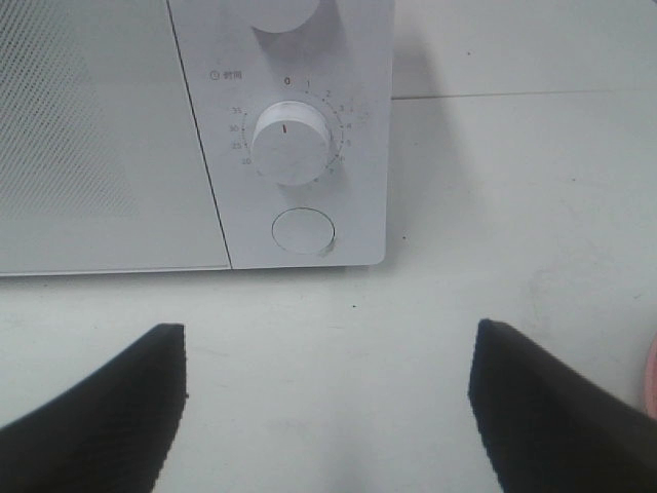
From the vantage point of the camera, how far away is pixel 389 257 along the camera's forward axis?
0.34 meters

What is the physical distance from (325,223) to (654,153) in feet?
0.99

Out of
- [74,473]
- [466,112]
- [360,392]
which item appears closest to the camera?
[74,473]

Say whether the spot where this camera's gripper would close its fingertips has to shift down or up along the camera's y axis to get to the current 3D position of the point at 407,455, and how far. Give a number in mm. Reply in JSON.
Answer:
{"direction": "down", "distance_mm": 74}

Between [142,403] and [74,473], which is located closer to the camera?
[74,473]

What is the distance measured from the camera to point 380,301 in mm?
309

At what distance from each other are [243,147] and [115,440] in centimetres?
18.7

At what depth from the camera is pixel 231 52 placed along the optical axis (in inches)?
8.84

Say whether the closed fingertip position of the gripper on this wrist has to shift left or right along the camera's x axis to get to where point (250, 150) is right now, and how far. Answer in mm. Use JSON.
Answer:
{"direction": "left", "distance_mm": 36}

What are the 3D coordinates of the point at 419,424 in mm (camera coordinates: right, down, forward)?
(44, 95, 249)

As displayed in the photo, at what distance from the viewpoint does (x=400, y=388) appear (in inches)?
10.38

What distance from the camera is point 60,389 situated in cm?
27.4

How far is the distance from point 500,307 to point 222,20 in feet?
0.70

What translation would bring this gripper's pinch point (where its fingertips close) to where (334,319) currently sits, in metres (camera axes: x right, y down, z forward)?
(0.003, 0.023, 0.179)

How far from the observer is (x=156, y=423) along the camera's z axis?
0.10 metres

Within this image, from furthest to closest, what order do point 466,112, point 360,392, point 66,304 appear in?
point 466,112
point 66,304
point 360,392

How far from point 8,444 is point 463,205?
13.42 inches

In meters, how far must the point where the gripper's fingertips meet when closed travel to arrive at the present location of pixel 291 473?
0.14

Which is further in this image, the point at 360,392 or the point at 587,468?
the point at 360,392

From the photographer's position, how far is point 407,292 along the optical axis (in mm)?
313

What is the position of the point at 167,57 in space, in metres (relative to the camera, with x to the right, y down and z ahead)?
(-0.071, -0.075, 0.227)

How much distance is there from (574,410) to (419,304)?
0.746 ft

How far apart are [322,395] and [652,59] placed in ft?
1.72

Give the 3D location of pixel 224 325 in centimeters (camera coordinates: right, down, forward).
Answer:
(-6.1, 5.8, 30.1)

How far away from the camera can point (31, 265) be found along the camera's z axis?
12.20 inches

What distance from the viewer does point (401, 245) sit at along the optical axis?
34.5 cm
